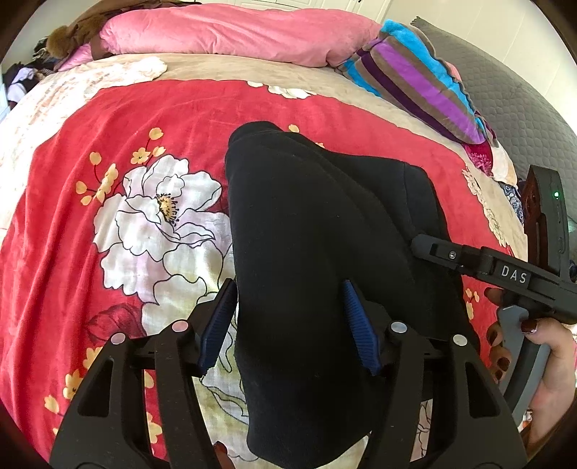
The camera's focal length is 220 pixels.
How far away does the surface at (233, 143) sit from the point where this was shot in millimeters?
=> 176
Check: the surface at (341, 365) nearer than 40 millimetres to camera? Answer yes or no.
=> No.
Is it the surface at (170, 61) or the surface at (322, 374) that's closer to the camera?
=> surface at (322, 374)
